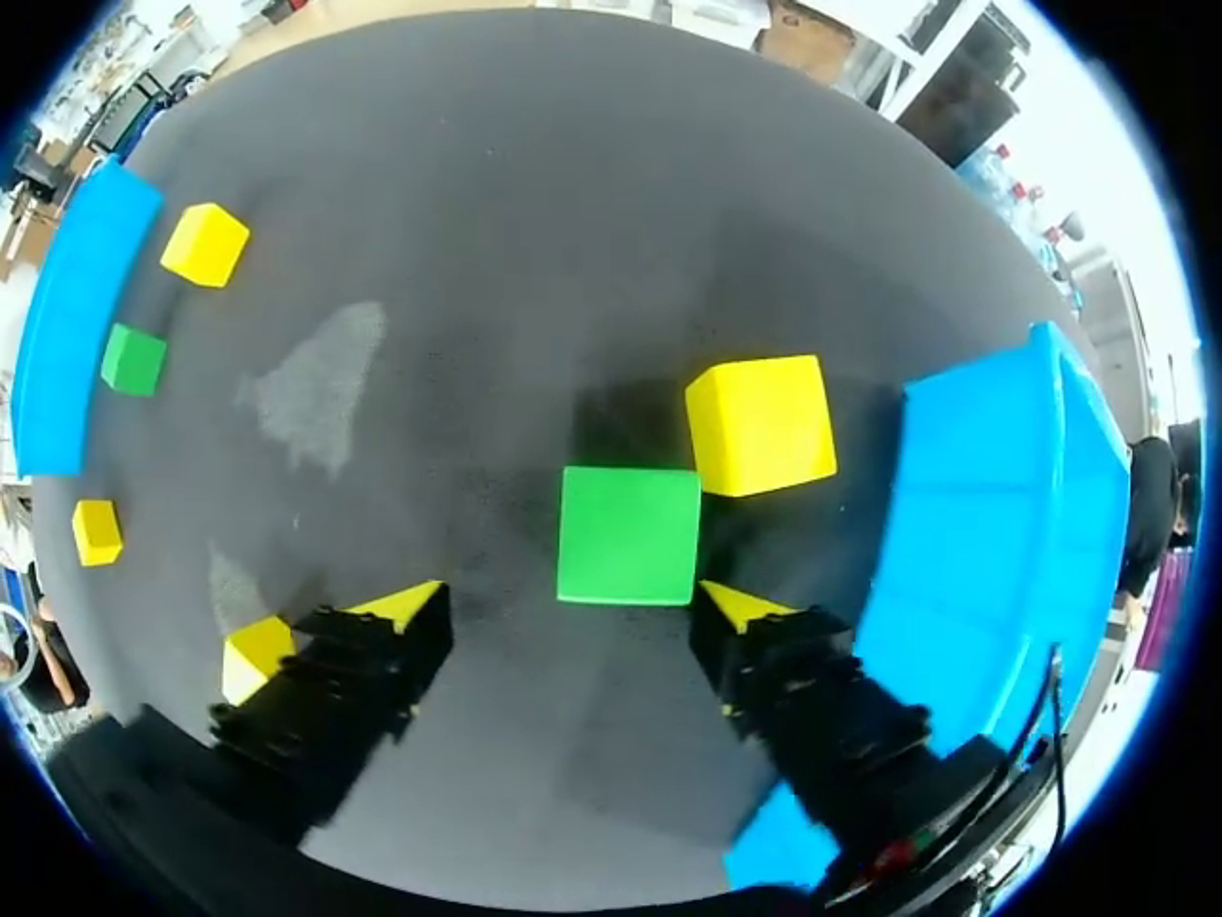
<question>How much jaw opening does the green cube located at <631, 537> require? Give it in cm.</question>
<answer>The green cube located at <631, 537>: about 2.9 centimetres.</answer>
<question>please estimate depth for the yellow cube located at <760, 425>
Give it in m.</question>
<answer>I'd estimate 0.082 metres.</answer>
